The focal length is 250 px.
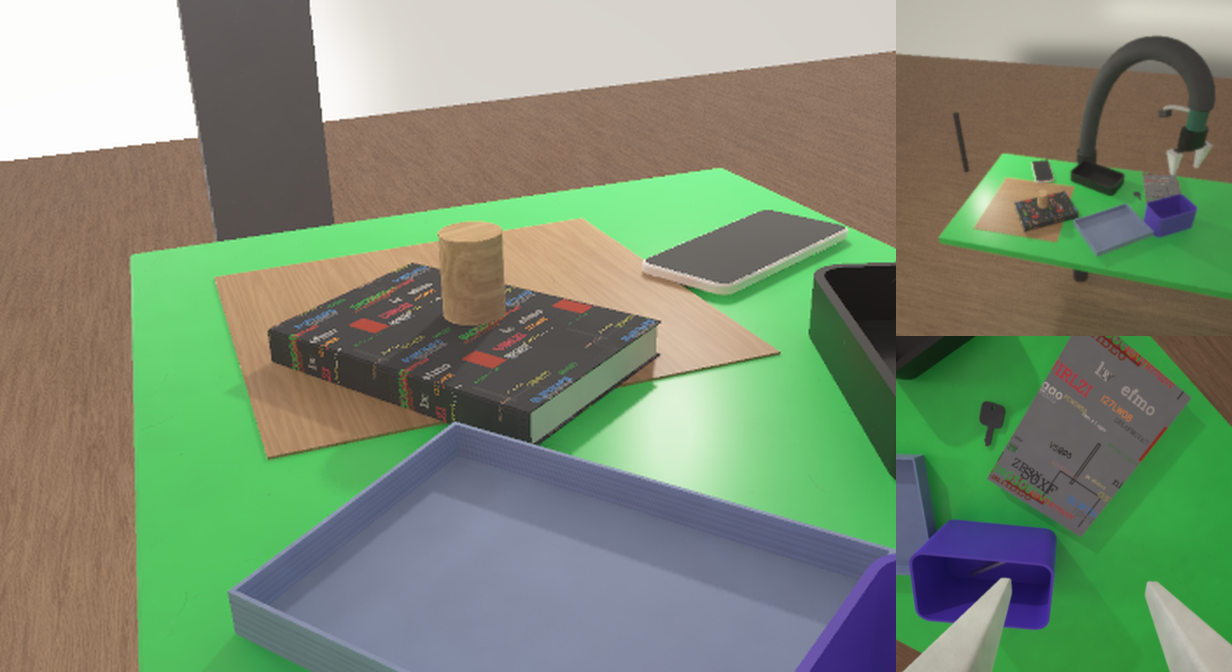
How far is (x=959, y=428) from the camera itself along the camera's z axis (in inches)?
10.96

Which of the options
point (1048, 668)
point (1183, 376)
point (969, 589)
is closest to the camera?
point (1183, 376)

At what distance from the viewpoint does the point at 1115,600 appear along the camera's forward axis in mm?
360

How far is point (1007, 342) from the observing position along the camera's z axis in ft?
0.82

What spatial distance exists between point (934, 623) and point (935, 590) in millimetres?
110

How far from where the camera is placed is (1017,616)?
291 mm

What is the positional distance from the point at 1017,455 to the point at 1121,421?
0.11 metres

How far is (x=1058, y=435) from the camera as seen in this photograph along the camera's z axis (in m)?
0.27

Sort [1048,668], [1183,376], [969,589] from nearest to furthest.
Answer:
1. [1183,376]
2. [969,589]
3. [1048,668]

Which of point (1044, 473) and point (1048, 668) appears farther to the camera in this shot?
point (1048, 668)

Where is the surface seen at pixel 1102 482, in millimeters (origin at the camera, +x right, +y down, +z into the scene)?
(43, -24, 283)

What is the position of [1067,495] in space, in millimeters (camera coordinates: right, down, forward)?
(4, -10, 288)

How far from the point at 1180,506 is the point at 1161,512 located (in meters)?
0.02

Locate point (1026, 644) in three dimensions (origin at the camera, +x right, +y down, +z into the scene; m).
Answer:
(-0.057, 0.216, 0.391)

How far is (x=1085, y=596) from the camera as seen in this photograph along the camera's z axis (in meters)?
0.36

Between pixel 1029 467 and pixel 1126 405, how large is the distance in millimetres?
119

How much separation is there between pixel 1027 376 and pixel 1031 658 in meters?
0.40

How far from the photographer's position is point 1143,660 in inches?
15.83

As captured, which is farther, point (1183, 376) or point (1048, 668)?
point (1048, 668)

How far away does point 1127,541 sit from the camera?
1.071ft

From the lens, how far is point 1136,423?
10.25 inches

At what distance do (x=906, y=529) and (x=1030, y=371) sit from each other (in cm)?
24.0
